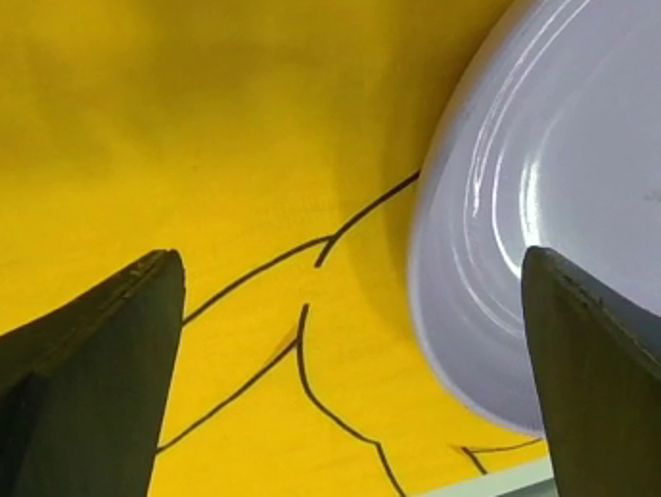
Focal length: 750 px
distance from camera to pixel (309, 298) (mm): 209
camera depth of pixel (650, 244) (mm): 222
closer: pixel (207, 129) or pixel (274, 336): pixel (207, 129)
